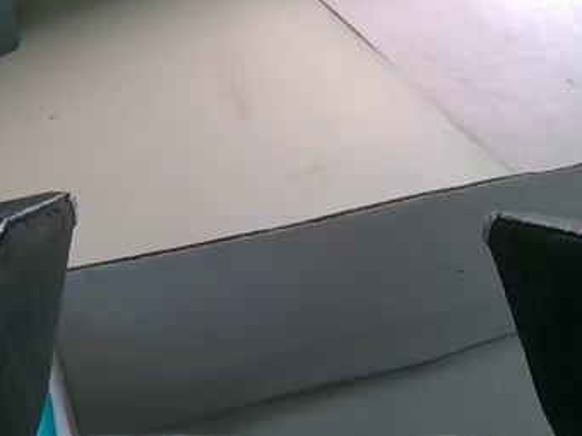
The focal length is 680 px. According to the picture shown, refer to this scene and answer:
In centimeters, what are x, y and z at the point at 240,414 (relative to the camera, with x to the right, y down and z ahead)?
(-1.5, 5.7, 19.9)

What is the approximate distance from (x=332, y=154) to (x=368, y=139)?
21mm

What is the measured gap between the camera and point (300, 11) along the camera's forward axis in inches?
14.01

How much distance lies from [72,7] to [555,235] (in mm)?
295

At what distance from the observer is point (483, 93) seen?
1.088ft

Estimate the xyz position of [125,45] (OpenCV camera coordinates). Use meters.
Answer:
(-0.079, -0.082, 0.314)

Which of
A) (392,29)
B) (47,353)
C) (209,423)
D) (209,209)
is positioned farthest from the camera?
(392,29)

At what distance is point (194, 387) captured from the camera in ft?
0.591

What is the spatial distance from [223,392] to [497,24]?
27.1 centimetres

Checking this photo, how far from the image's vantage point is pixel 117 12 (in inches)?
12.91

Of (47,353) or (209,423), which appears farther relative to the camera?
(209,423)

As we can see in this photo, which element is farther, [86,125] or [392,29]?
[392,29]

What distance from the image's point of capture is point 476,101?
32.7 centimetres

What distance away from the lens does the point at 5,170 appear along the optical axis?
254mm

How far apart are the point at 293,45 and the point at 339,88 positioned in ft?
0.120

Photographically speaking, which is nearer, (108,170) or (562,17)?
(108,170)

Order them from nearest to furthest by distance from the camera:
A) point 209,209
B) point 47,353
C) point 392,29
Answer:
point 47,353 → point 209,209 → point 392,29

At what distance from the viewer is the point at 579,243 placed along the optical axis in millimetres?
83

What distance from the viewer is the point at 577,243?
8.3 cm

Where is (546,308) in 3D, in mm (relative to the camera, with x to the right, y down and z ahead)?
(33, 12, 90)

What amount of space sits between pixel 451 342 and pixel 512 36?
0.216 meters

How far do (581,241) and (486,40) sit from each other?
0.302 meters

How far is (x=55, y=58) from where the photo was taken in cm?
29.9
